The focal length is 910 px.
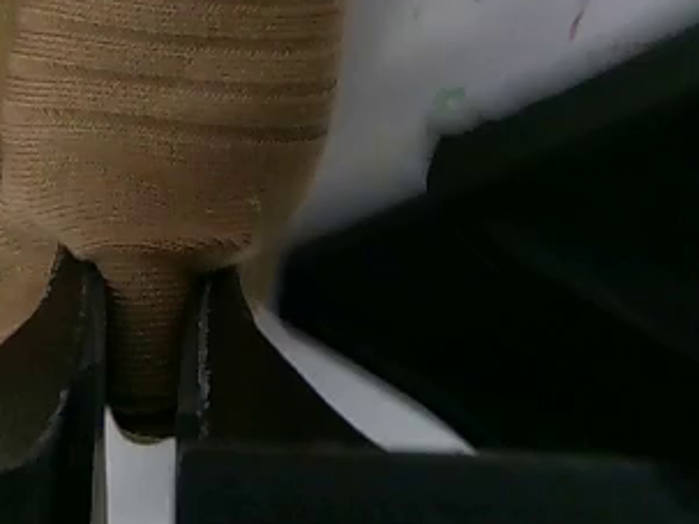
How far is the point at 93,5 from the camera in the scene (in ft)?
0.38

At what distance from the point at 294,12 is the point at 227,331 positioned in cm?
4.5

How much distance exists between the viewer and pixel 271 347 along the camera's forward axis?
10.1cm

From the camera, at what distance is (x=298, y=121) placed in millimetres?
127

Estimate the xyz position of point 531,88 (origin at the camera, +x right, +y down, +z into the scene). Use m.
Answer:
(0.036, -0.035, 0.187)

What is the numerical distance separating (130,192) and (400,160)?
0.07m

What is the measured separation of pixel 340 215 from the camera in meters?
0.18

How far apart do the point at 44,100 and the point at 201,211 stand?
0.088 feet

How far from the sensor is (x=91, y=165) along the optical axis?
121mm

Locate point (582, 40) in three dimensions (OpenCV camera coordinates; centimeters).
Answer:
(4.6, -4.5, 18.7)

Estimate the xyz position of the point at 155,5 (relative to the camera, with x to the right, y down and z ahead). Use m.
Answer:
(-0.026, -0.034, 0.116)

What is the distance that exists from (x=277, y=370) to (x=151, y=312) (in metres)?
0.03

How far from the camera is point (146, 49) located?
117mm

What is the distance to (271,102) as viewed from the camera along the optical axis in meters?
0.12

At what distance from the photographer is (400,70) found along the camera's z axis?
0.17 metres

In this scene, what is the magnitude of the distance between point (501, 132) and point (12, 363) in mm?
112

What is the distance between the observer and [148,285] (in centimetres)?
11.9
